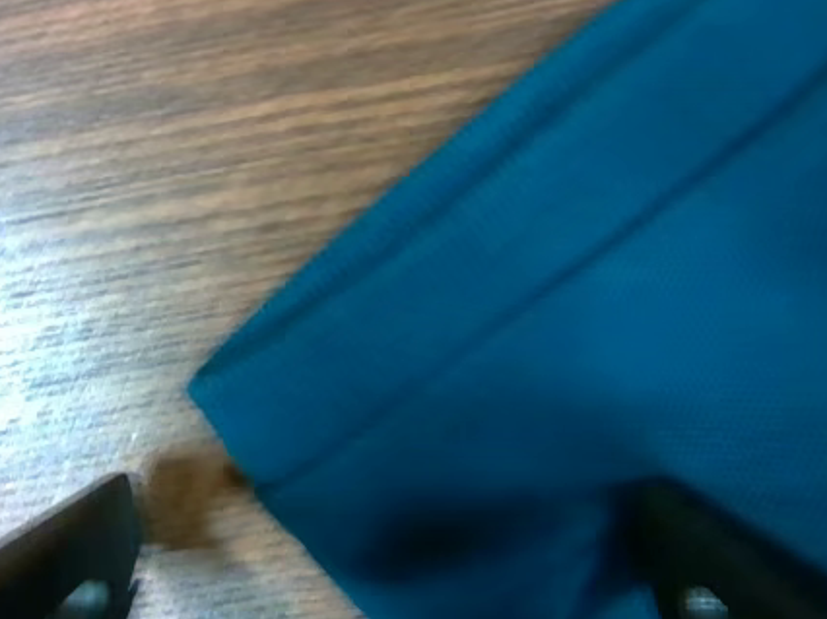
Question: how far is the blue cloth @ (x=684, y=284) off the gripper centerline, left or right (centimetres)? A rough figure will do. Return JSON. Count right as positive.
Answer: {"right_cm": 4}

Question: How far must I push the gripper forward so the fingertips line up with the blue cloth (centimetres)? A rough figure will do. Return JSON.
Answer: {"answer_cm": 1}

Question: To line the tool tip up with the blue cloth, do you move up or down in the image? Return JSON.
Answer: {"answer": "up"}

